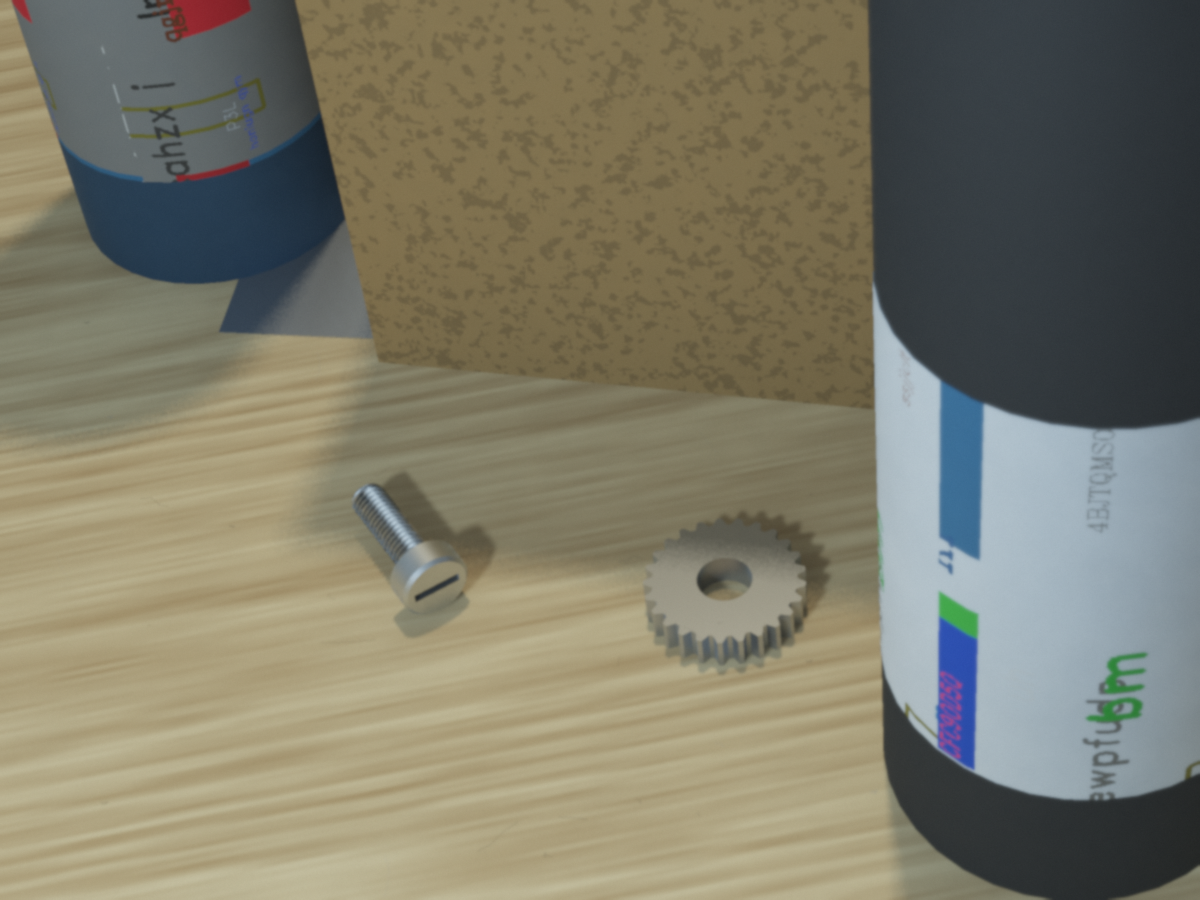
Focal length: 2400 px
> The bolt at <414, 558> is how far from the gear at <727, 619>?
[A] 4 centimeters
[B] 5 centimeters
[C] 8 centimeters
C
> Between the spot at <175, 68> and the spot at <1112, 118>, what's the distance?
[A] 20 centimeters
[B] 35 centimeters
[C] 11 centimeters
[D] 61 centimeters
B
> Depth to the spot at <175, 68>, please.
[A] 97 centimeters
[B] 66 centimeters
B
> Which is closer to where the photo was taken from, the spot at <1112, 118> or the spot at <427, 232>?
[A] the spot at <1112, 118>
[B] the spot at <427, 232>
A
